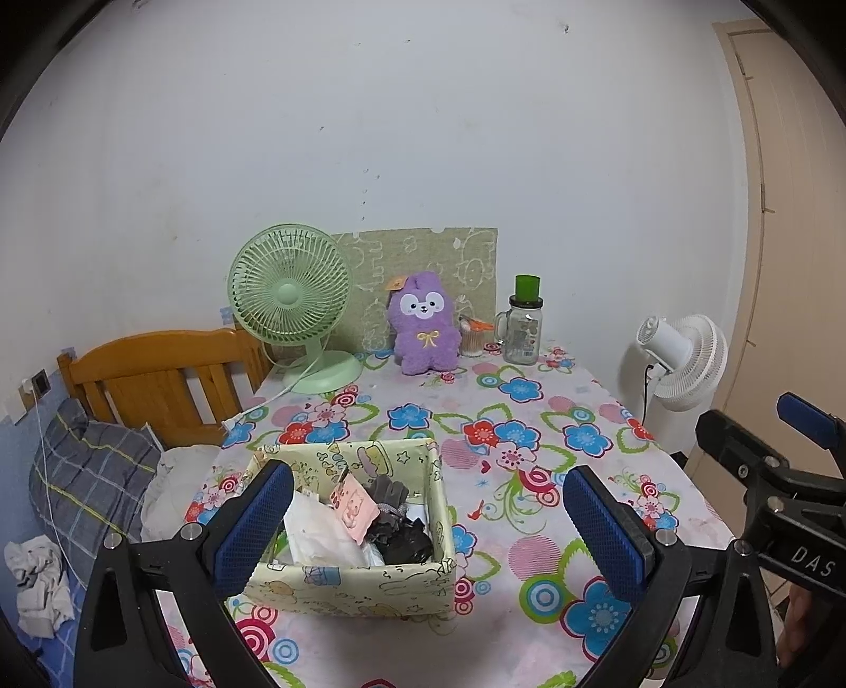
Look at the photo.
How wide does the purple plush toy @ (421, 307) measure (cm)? Just about 12.2 cm.
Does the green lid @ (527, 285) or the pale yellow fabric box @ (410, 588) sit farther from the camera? The green lid is the more distant one.
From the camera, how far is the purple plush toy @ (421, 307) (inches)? 26.1 in or so.
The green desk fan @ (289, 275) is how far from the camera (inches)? It's roughly 18.7 in from the lens.
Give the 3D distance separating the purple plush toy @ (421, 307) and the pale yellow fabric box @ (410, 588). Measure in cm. I'd say 54.5 cm.
